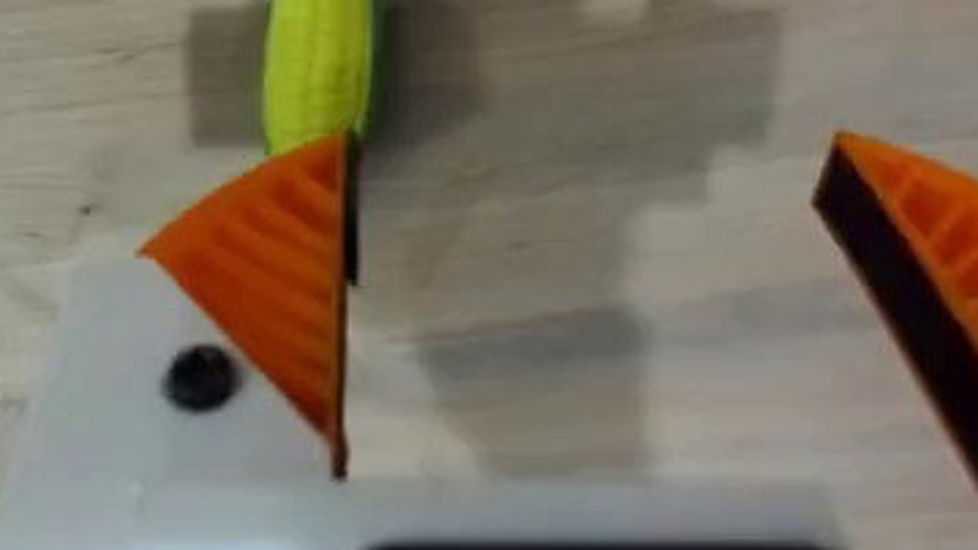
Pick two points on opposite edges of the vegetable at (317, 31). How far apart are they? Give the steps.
True size ≈ 3.3 cm
Edges: (265, 31), (377, 31)
Size in the image = 377 - 265 = 112 px
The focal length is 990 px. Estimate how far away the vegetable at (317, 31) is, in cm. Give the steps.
Distance = focal length × true size / size in the image = 990 × 3.3 / 112 = 29.2 cm
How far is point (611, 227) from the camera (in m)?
0.335
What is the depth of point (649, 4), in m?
0.315
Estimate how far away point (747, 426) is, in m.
0.358
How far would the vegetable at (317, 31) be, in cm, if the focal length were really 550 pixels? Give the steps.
Distance = focal length × true size / size in the image = 550 × 3.3 / 112 = 16.2 cm
